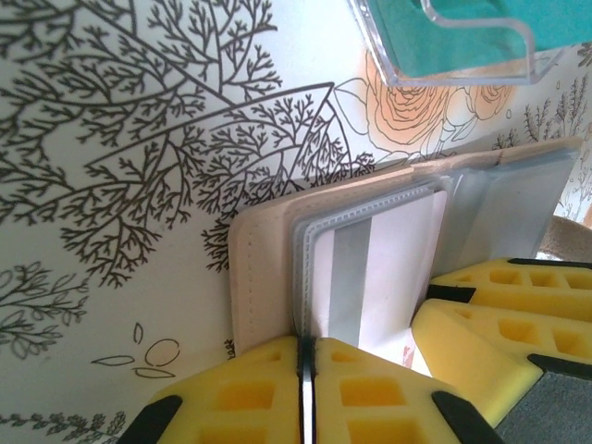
**Question:** By what amount is point column 317, row 277 deeper than point column 238, row 35, in inches? A rough figure will do.
**Answer:** 1

**Question:** What's the distance from my viewpoint to point column 392, row 296, in inches? A rough figure will do.
**Answer:** 4

**Question:** hey which is further back, point column 55, row 87 or point column 462, row 375
**Answer:** point column 462, row 375

